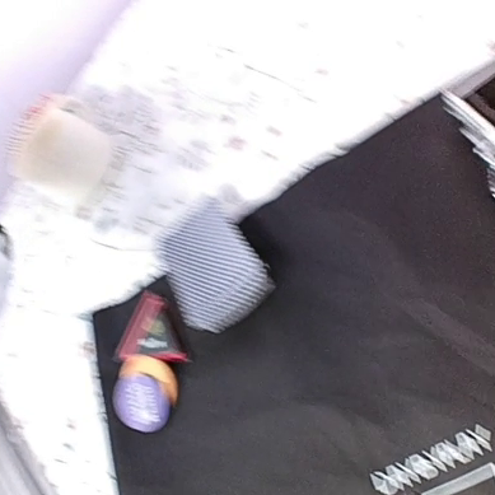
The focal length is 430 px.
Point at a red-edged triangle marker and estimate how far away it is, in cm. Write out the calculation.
Position in the image: (149, 336)
Edge pixels: (152, 356), (155, 296)
Span in pixels = sqrt((155 - 152)**2 + (356 - 296)**2) = 60 px
True span ~ 5.2 cm
Distance = focal length * true span / span in pixels = 430 * 5.2 / 60 = 37.3 cm
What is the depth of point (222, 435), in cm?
30.6
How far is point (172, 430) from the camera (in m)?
0.33
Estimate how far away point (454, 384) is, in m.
0.22
